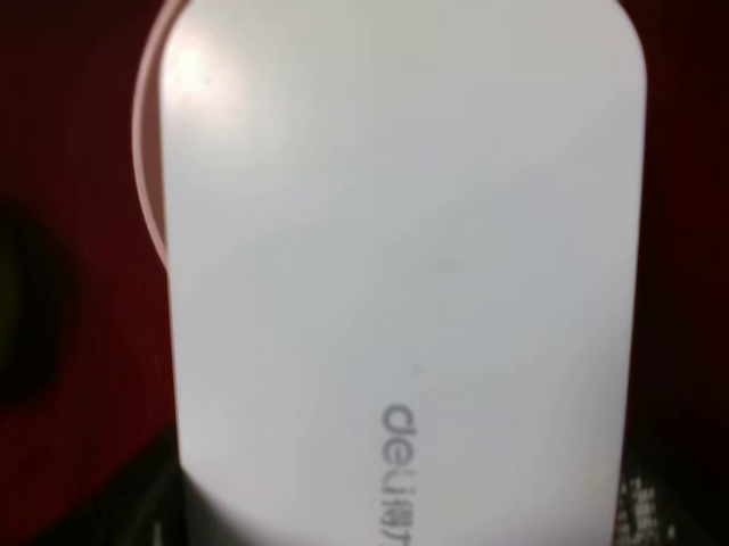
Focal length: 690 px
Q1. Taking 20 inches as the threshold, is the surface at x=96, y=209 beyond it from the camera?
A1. no

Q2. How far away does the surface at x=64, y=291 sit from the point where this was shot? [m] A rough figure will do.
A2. approx. 0.29 metres

